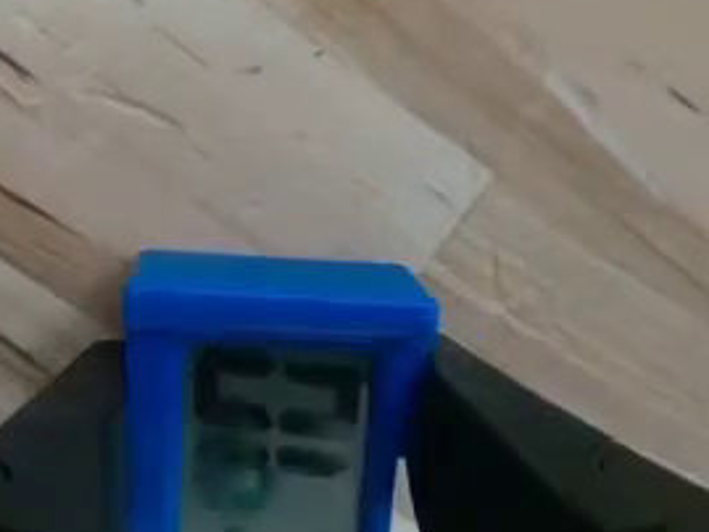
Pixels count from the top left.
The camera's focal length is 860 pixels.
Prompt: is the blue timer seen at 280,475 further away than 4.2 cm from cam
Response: yes

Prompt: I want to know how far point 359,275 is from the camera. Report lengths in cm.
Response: The depth is 10 cm.

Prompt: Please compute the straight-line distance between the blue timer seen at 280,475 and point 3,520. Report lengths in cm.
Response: Approximately 4 cm.

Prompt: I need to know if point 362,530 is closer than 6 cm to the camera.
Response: no

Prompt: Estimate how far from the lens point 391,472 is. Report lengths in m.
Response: I'd estimate 0.10 m.

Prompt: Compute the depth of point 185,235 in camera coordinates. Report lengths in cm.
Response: Around 10 cm.

